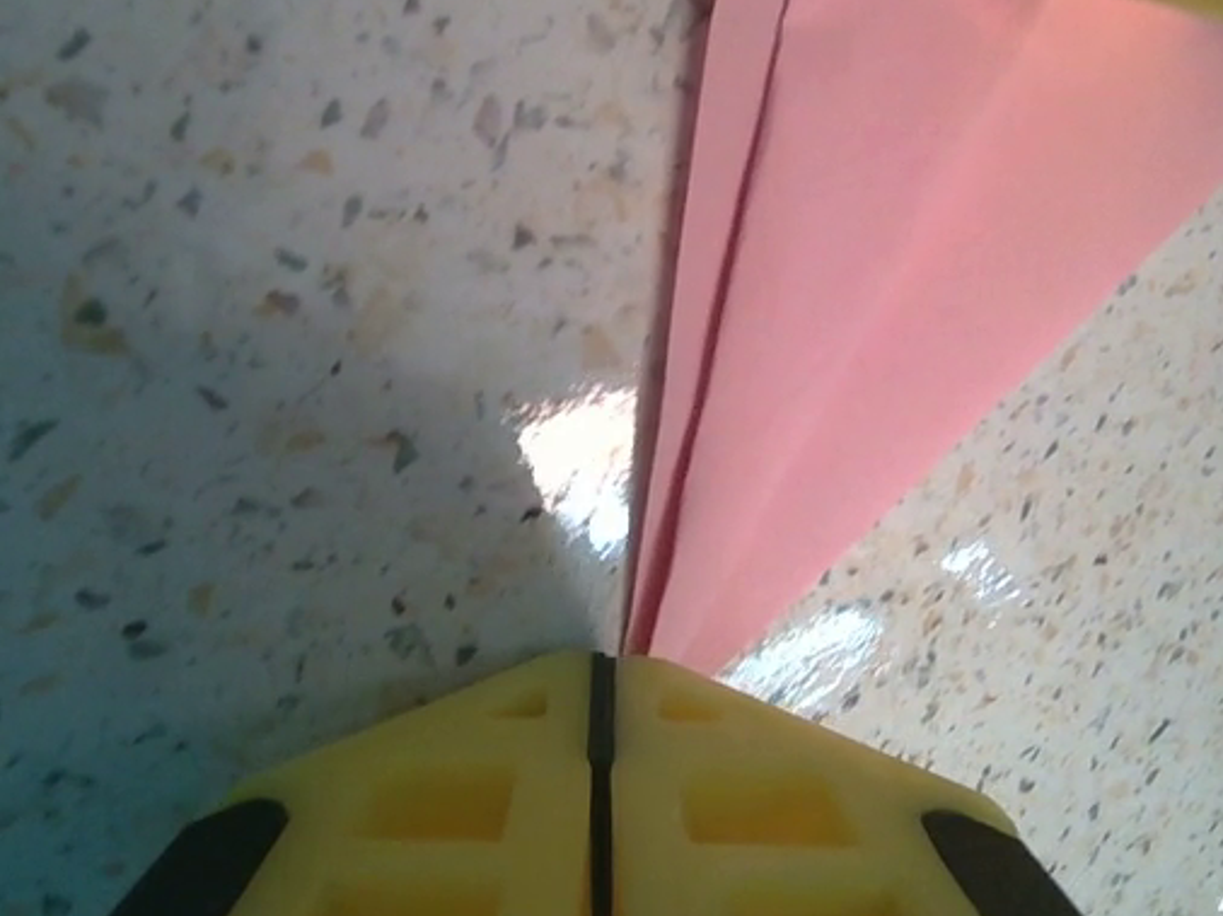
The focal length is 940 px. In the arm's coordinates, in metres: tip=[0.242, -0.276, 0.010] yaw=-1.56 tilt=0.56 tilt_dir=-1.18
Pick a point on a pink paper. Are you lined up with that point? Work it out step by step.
Pink paper: pixel (946, 141)
Going straight down, the gripper lands at: (594, 692)
Error right in the image ≈ 0.043 m
Error up in the image ≈ 0.053 m
Image right, in the arm's axes = (cos(yaw), sin(yaw)) = (cos(-1.56), sin(-1.56)) = (0.011, -1.000)
Image up, in the arm's axes = (-sin(yaw), cos(yaw)) = (1.000, 0.011)
Move = error right × image right + error up × image up = 0.043 × (0.011, -1.000) + 0.053 × (1.000, 0.011) = (0.053, -0.042) m
Goal = tip + move = (0.242, -0.276) + (0.053, -0.042) = (0.295, -0.318) m
Length of the move = √(0.053² + (-0.042)²) = 0.068 m
Lined up (within 0.02 m)? 0.068 ≥ 0.02, so no
